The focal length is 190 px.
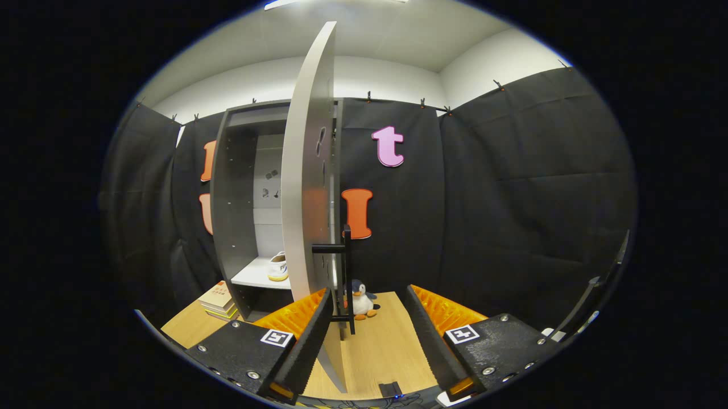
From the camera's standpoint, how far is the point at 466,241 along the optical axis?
38.19 inches

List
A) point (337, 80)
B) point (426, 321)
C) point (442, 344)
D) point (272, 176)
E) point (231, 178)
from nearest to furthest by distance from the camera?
point (442, 344), point (426, 321), point (231, 178), point (272, 176), point (337, 80)

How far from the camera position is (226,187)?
47.2 centimetres

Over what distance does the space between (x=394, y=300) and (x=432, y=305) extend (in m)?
0.895

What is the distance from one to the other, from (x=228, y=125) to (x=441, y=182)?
3.759ft

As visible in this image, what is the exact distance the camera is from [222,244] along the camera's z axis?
43.8 cm

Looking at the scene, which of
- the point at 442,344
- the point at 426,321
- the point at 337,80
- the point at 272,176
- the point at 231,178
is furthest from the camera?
the point at 337,80

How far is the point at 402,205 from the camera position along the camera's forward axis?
1.099m

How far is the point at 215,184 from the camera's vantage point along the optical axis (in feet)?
1.312

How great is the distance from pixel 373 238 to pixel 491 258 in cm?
69.3

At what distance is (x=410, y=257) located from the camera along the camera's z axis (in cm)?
114.4

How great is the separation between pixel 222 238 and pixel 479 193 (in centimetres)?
115.4

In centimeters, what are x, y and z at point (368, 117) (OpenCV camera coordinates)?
(0.2, -65.3, 98.7)

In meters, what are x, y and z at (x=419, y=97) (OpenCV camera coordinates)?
(0.356, -0.919, 1.033)

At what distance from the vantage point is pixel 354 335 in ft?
1.902

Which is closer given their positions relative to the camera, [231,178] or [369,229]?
[231,178]

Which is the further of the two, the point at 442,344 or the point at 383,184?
the point at 383,184

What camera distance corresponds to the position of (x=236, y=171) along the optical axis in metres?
0.530

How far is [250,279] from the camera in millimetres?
472

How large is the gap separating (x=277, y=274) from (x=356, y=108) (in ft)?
3.523

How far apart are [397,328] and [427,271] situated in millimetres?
620

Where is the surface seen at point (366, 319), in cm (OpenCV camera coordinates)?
(-0.9, 54.8, 69.9)
